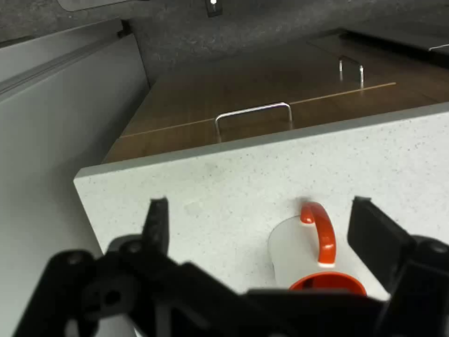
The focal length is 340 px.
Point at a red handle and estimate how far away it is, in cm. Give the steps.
Location: (313, 214)
Edges: (308, 202), (333, 263)
Size in the image = sqrt((333 - 308)^2 + (263 - 202)^2) = 66 px
Actual size: about 7.3 cm
Distance from the camera = focal length * actual size / size in the image = 340 * 7.3 / 66 = 37.6 cm
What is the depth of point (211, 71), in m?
0.954
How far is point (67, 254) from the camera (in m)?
0.108
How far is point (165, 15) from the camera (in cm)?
118.2
